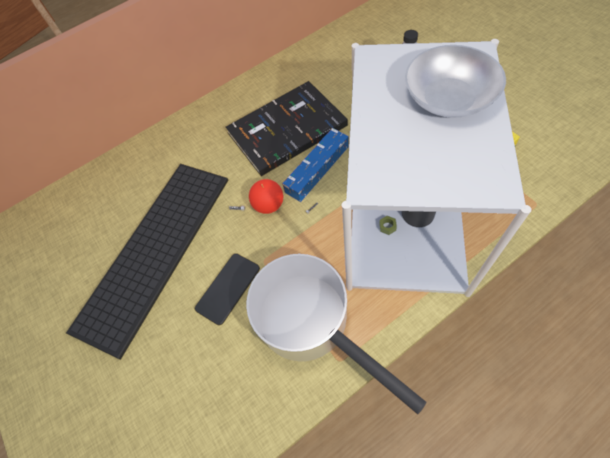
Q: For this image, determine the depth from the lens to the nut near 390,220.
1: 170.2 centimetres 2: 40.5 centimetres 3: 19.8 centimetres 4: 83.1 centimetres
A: 4: 83.1 centimetres
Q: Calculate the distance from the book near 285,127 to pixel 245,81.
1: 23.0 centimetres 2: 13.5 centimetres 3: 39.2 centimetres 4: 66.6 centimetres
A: 1: 23.0 centimetres
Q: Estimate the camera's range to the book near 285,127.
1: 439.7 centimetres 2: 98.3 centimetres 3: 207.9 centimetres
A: 2: 98.3 centimetres
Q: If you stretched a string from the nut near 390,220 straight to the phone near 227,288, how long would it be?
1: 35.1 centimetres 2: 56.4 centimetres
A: 1: 35.1 centimetres
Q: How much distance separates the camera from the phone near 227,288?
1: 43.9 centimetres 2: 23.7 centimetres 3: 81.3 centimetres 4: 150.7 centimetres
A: 3: 81.3 centimetres
